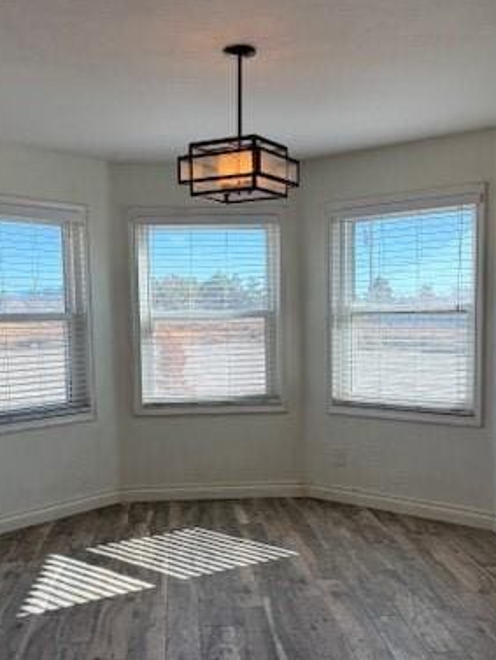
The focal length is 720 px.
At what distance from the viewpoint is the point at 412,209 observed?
4997mm

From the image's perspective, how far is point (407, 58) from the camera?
11.0 ft

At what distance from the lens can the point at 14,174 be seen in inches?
187

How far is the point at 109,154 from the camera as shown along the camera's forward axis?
16.6 ft

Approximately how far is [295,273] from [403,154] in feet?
3.76

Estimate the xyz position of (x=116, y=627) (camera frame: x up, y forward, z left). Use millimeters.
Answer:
(-1388, 3212, 612)

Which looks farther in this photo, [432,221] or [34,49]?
[432,221]

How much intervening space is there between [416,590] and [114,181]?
350 cm

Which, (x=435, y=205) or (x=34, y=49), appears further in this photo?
(x=435, y=205)

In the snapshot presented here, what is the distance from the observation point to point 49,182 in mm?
4941

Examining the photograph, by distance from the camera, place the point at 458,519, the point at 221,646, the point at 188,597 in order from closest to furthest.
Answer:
the point at 221,646 → the point at 188,597 → the point at 458,519

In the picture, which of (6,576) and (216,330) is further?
(216,330)

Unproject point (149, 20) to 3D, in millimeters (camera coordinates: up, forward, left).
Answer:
(1173, 2807, 377)

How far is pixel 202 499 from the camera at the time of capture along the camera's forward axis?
5453mm

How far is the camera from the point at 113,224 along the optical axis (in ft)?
17.5

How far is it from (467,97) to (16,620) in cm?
355

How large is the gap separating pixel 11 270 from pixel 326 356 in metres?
2.35

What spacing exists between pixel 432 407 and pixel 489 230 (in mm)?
1215

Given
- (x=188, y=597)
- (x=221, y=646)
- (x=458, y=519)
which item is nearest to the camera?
(x=221, y=646)

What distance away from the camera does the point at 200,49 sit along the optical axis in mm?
3133

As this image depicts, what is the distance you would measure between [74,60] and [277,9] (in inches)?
38.5

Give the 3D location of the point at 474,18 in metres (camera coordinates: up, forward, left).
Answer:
(1.20, 2.92, -0.87)

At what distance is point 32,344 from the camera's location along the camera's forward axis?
4.87 meters
